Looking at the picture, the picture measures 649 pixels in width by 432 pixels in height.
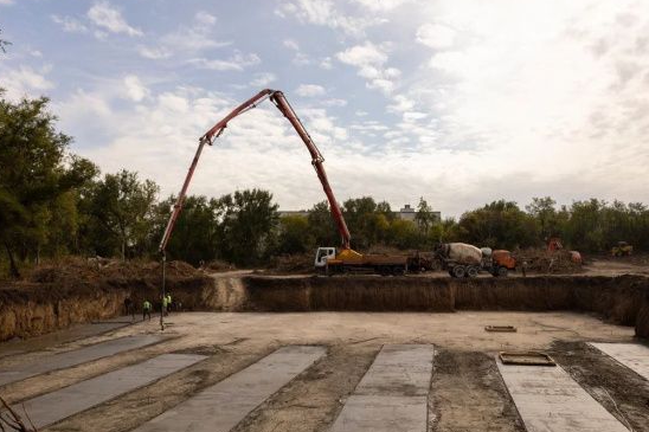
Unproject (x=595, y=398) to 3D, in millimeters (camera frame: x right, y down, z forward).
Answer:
(6300, 4250, 12056)

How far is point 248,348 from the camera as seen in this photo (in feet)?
63.5

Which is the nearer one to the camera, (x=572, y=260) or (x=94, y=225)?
(x=572, y=260)

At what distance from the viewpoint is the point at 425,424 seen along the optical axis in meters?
10.5

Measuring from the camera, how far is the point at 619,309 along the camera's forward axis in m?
24.0

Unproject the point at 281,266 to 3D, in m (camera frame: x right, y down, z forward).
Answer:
(-3.76, 4.47, 46.43)

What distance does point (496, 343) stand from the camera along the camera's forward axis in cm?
1912

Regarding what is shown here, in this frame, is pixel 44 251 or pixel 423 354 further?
pixel 44 251

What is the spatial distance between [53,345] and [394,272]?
1920 centimetres

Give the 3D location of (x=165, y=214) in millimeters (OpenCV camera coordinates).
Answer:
(-18910, -112, 63700)

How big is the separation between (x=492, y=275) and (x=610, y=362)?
65.8ft

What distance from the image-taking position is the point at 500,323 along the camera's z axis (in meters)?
24.5

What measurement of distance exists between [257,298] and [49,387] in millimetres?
18144

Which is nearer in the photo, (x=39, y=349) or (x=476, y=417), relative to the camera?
(x=476, y=417)

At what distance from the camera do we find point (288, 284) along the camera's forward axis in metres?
32.0

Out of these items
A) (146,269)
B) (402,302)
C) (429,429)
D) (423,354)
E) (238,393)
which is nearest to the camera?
(429,429)

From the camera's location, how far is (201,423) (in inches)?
431

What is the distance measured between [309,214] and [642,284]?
43442 mm

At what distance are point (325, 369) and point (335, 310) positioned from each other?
49.1 ft

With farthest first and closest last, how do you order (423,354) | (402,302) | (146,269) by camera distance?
(146,269) > (402,302) > (423,354)

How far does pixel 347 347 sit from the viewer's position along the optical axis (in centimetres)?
1922

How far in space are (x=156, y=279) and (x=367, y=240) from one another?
104 feet

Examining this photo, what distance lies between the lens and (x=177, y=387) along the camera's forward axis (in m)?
14.0
